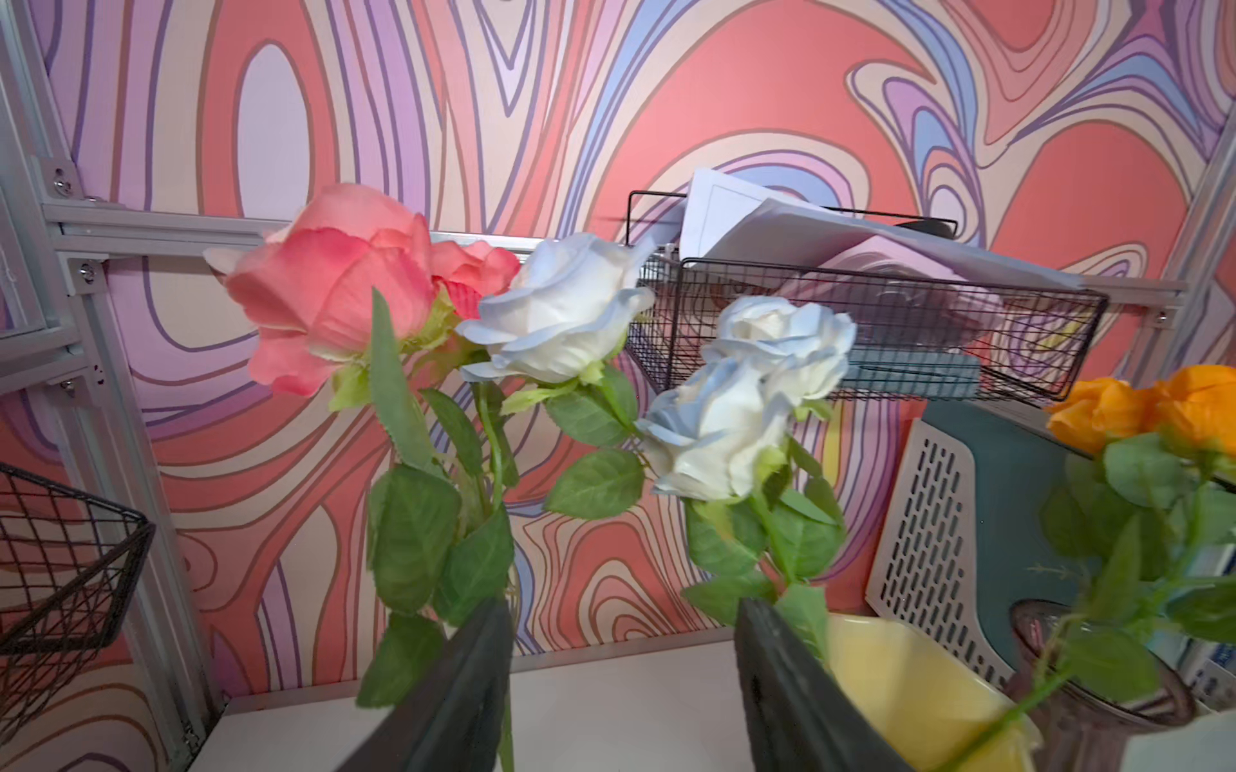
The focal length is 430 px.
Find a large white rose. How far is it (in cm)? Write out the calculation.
Location: (547, 328)
Endpoints: (490, 379), (628, 248)
Span in pixels = √((628 − 490)² + (379 − 248)²) = 190 px
True span ≈ 7.5 cm
Distance = focal length × true span ÷ span in pixels = 430 × 7.5 ÷ 190 = 17.0 cm
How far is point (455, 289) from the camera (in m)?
0.211
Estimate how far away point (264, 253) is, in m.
0.153
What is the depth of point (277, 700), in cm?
47.3
